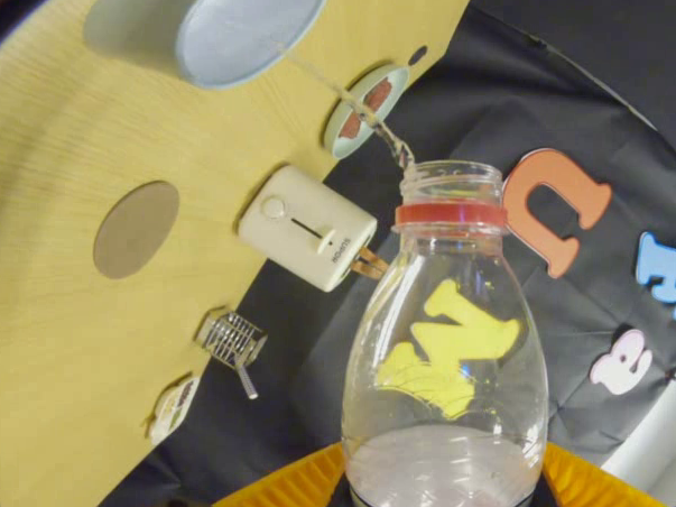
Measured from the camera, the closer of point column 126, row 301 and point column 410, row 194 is point column 410, row 194.
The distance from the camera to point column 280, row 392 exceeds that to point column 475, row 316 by 30.5 in.
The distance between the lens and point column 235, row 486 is 35.1 in.
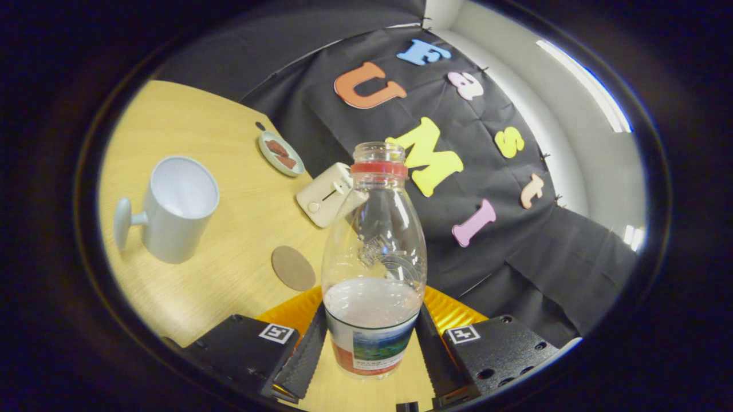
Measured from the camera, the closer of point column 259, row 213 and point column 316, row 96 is point column 259, row 213.
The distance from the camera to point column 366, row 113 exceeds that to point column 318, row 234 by 11.0 in.
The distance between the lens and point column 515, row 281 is 31.1 in.
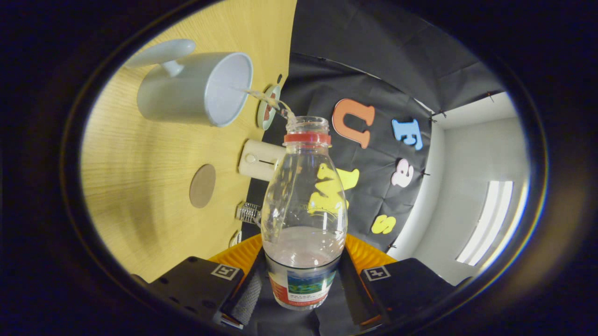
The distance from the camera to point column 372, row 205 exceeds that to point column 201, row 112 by 37.5 in.
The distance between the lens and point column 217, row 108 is 3.7 in.
